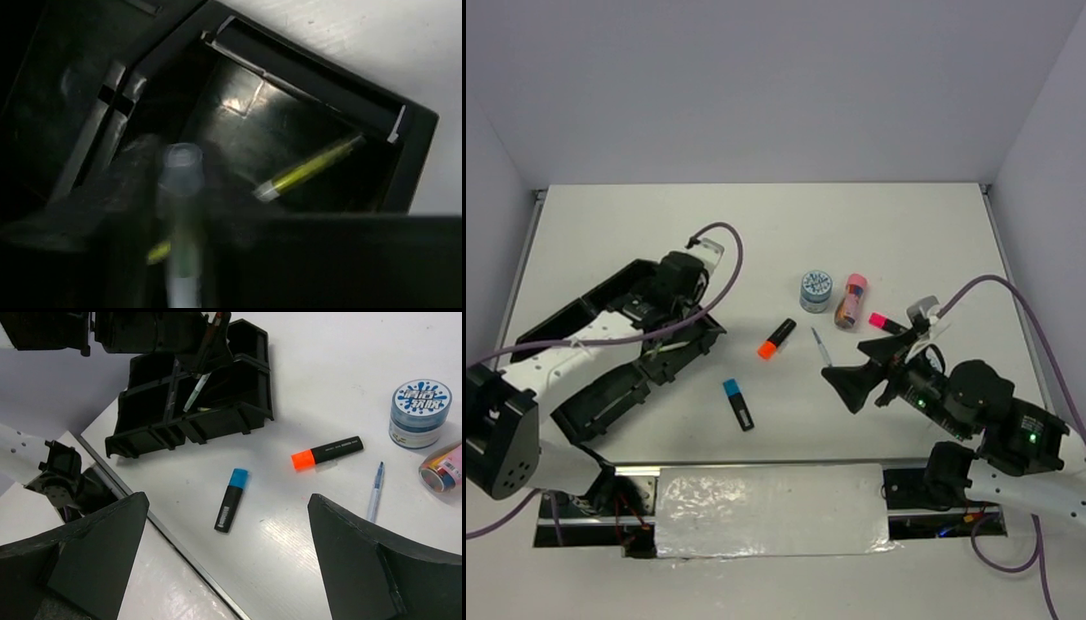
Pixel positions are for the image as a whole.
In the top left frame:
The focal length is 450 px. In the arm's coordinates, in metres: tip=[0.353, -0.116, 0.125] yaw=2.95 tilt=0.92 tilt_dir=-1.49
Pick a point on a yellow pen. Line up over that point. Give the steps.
Yellow pen: at (310, 169)
Spot straight below the gripper: (248, 126)
Error right in the image ≈ 0.035 m
Error up in the image ≈ -0.021 m
Image right, in the arm's axes = (cos(yaw), sin(yaw)) = (cos(2.95), sin(2.95)) = (-0.982, 0.190)
Image up, in the arm's axes = (-sin(yaw), cos(yaw)) = (-0.190, -0.982)
Move = error right * image right + error up * image up = 0.035 * (-0.982, 0.190) + (-0.021) * (-0.190, -0.982) = (-0.030, 0.027) m
Goal = tip + move = (0.353, -0.116) + (-0.030, 0.027) = (0.323, -0.089) m
Length of the move = sqrt((-0.030)^2 + 0.027^2) = 0.040 m
Already lined up (within 0.02 m)? 0.040 >= 0.02, so no
